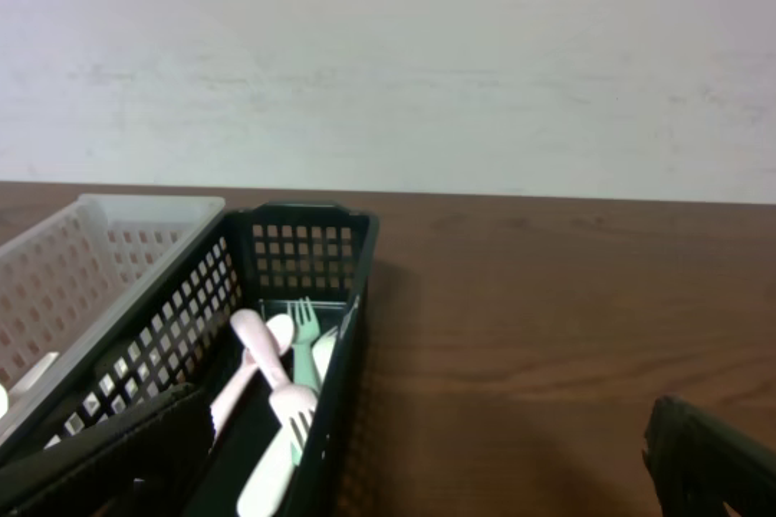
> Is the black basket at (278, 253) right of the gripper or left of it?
Left
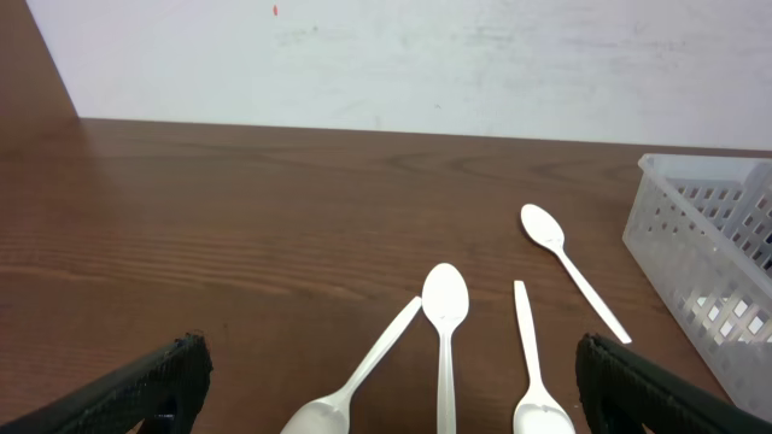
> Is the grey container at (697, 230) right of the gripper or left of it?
Right
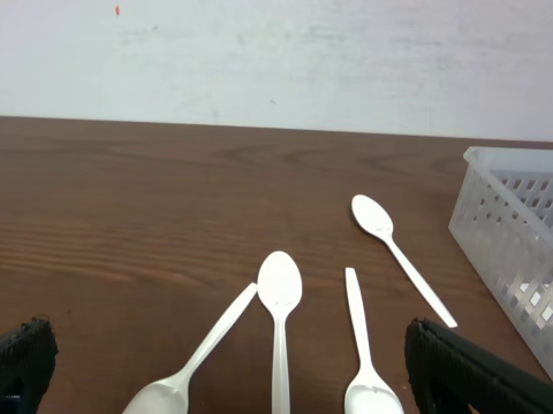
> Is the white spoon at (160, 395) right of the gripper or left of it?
Left
